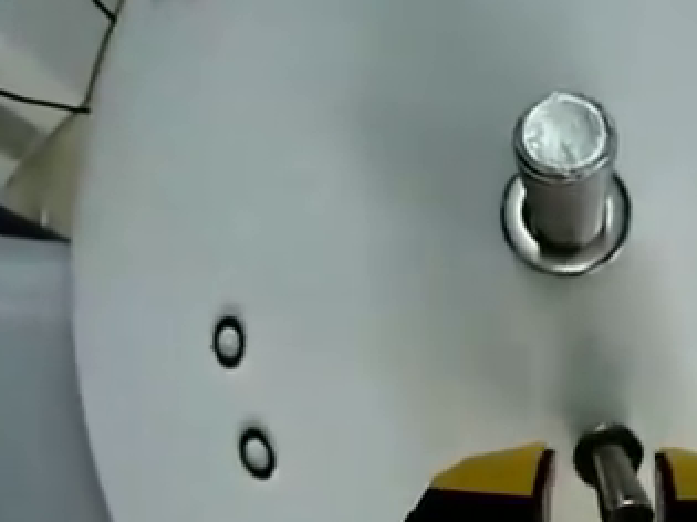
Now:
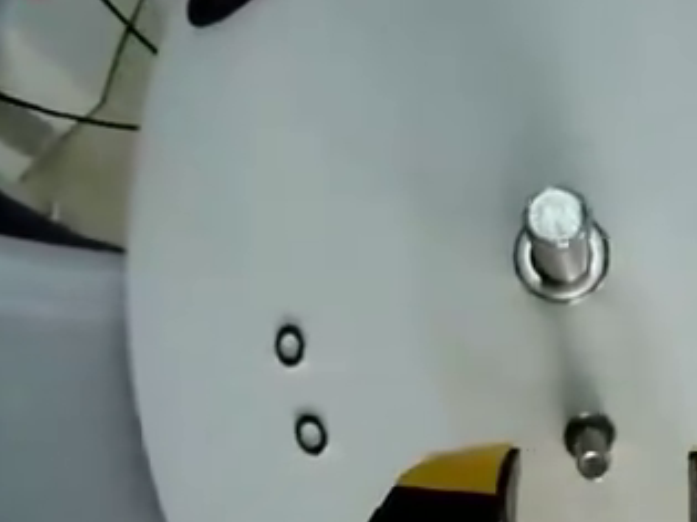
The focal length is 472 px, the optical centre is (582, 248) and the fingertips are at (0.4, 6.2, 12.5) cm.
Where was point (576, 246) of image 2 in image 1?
[589, 193]
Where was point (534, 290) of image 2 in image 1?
[532, 264]
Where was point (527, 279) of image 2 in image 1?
[522, 250]
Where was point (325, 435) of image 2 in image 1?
[273, 456]
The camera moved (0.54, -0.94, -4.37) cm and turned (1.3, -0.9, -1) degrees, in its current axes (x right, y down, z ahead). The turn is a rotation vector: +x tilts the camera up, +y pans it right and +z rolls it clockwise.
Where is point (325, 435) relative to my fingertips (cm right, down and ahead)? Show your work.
In image 1: (273, 456)
Lens distortion: too large to triangulate
Depth by eye ≈ 17.0 cm
Right of the camera ≈ -11.1 cm
Down from the camera ≈ 8.1 cm
Offset = (right, down, depth) − fingertips = (-11.1, 8.1, 17.0) − (0.4, 6.2, 12.5) = (-11.5, 1.9, 4.5) cm
If I closed now, would that point be between the fingertips? no
